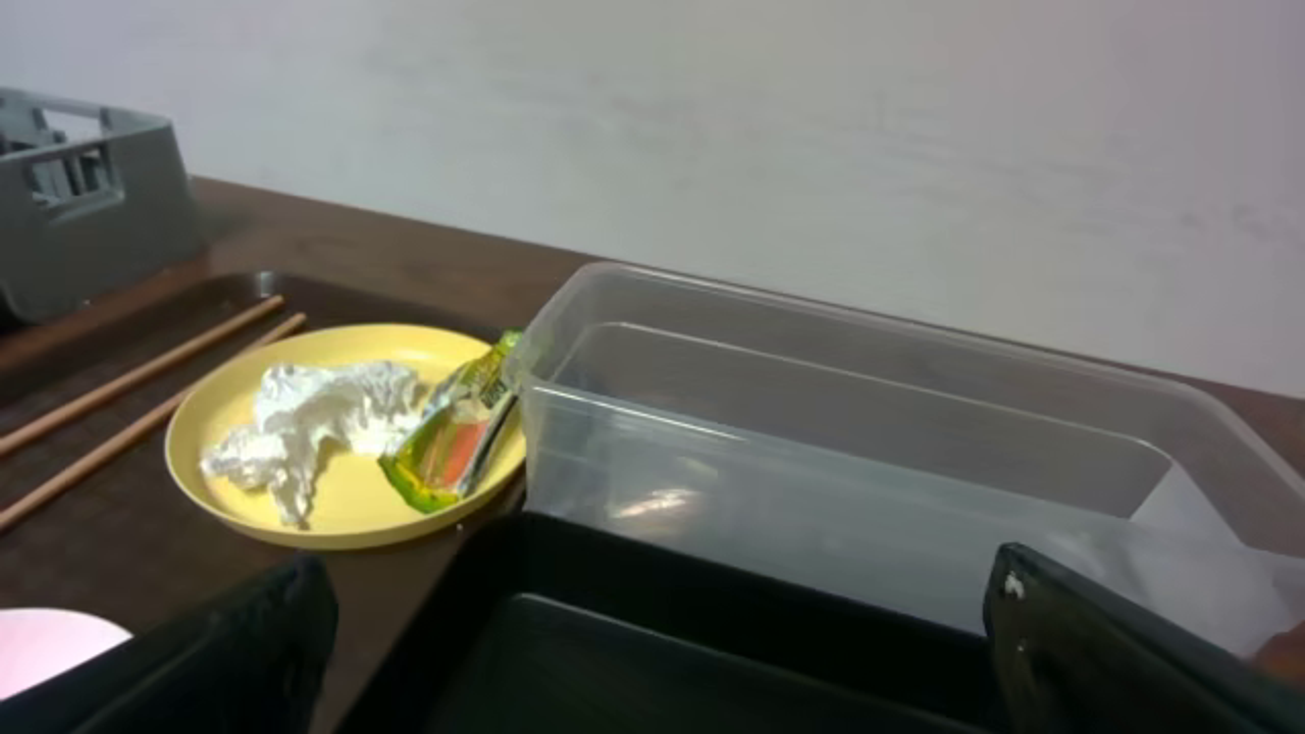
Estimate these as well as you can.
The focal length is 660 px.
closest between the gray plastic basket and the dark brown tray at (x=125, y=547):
the dark brown tray
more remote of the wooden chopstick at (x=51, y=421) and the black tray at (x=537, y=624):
the wooden chopstick
